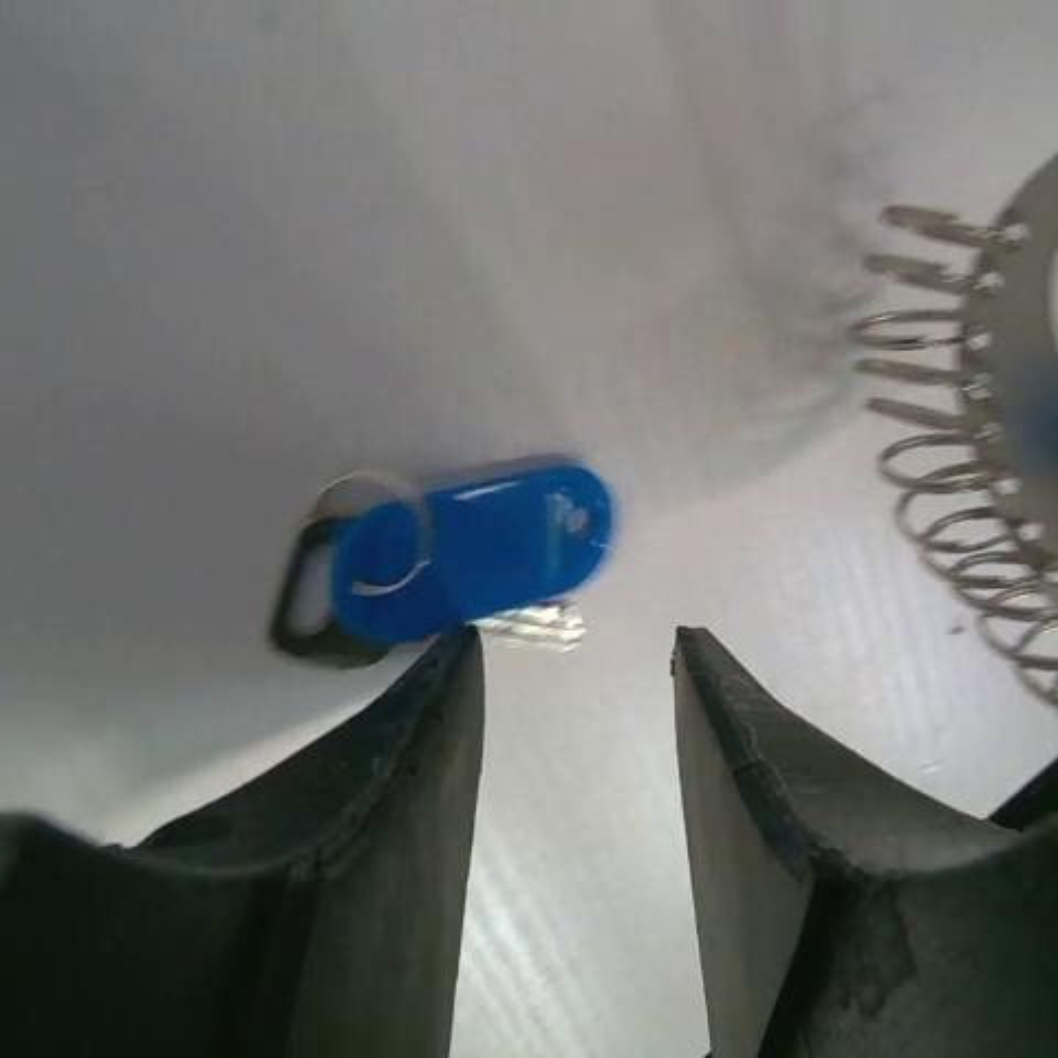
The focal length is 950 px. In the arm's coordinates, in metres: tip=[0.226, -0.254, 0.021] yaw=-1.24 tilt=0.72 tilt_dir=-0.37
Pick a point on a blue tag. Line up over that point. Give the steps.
Blue tag: pixel (521, 534)
Going straight down, the gripper lands at: (535, 613)
Gap right in the image ≈ -0.003 m
Gap up in the image ≈ 0.016 m
Image right, in the arm's axes = (cos(yaw), sin(yaw)) = (cos(-1.24), sin(-1.24)) = (0.325, -0.946)
Image up, in the arm's axes = (-sin(yaw), cos(yaw)) = (0.946, 0.325)
Move = gap right * image right + gap up * image up = -0.003 * (0.325, -0.946) + 0.016 * (0.946, 0.325) = (0.014, 0.008) m
New position = tip + move = (0.226, -0.254) + (0.014, 0.008) = (0.240, -0.246) m
Distance to move = sqrt(0.014^2 + 0.008^2) = 0.016 m
Lined up before the move (within 0.02 m)? 0.016 < 0.02, so yes
